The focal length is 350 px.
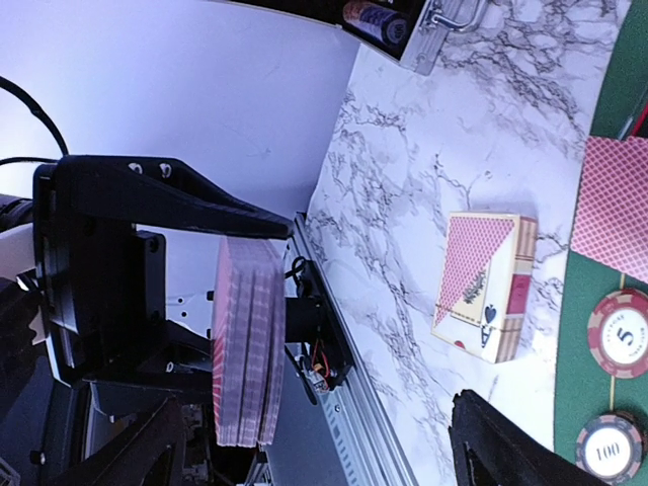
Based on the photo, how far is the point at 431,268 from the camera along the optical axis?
0.278m

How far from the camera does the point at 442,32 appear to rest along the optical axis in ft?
0.867

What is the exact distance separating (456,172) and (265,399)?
0.754 ft

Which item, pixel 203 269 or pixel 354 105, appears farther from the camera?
pixel 203 269

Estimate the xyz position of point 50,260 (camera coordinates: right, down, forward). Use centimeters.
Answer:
(-10.3, 0.8, 10.9)

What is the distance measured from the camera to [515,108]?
201 mm

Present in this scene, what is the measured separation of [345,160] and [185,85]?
25.9 cm

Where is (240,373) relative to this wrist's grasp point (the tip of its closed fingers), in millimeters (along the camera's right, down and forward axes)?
(-22, -16, -4)

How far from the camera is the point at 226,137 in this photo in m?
0.518

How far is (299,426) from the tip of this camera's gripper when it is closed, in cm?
50.3

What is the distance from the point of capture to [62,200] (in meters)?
0.105

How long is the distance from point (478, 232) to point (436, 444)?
17.3cm

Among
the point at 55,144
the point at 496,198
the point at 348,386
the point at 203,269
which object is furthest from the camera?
the point at 203,269

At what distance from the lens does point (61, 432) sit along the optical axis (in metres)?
2.998

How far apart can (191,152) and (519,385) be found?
1.700 feet

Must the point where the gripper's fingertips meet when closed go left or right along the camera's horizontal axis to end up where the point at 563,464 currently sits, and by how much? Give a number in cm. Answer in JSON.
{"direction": "right", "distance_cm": 5.1}

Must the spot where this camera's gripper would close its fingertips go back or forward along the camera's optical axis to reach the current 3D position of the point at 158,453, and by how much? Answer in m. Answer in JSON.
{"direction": "back", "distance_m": 0.020}

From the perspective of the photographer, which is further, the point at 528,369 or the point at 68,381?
the point at 528,369

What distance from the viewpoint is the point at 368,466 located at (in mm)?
322

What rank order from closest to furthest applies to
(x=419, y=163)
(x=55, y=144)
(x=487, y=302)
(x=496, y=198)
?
(x=487, y=302)
(x=496, y=198)
(x=419, y=163)
(x=55, y=144)

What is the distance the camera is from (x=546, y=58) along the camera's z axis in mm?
173

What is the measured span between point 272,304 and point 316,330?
37.7 cm

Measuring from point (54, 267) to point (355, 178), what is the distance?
360mm

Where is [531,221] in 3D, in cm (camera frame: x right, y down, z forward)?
(12.8, -1.2, 18.1)

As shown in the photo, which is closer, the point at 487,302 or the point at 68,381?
the point at 68,381

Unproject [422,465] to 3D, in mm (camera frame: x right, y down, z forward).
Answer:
(91, 192, 246)

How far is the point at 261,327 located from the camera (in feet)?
0.292
